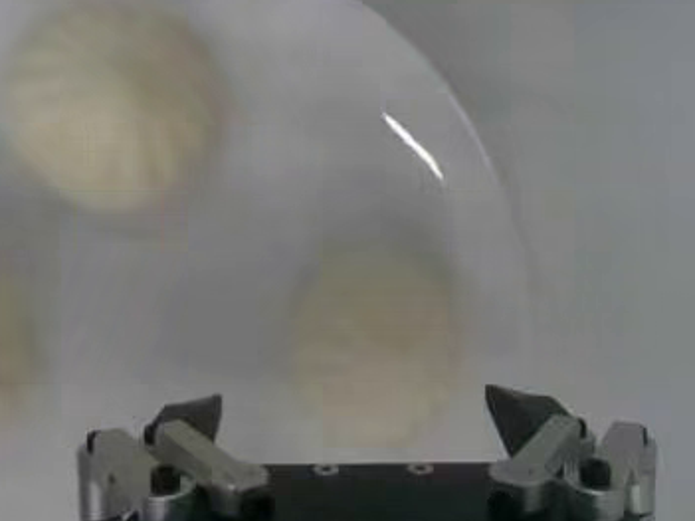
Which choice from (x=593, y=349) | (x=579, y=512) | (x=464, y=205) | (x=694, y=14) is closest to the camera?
(x=579, y=512)

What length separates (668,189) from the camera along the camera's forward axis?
1.214 ft

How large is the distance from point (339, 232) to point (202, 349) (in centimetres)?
7.9

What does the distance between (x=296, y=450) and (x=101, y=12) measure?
0.196m

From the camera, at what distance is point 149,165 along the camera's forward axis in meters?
0.261

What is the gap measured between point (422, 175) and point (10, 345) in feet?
0.611

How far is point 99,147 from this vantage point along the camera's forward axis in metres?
0.253

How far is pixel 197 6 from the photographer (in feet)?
0.860

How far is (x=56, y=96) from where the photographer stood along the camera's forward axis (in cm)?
24.6

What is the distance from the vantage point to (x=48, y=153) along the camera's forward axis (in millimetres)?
248

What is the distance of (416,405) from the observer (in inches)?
11.99

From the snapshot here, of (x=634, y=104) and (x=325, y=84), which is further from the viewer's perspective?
(x=634, y=104)

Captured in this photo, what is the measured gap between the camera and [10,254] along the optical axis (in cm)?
24.5

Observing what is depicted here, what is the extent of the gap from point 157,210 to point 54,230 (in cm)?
4.0

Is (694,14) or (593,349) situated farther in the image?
(694,14)

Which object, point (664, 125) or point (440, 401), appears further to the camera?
point (664, 125)

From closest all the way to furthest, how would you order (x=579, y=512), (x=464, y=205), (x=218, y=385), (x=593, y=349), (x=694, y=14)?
1. (x=579, y=512)
2. (x=218, y=385)
3. (x=464, y=205)
4. (x=593, y=349)
5. (x=694, y=14)

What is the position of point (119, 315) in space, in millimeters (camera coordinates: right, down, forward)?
(-92, 22, 261)

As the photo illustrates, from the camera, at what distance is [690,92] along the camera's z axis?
1.244ft

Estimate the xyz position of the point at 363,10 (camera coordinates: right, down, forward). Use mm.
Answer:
(6, -108, 282)

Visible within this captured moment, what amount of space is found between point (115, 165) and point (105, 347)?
7.3 centimetres

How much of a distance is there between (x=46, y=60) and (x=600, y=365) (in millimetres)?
300

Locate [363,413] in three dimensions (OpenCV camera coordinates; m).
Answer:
(0.007, 0.069, 0.296)
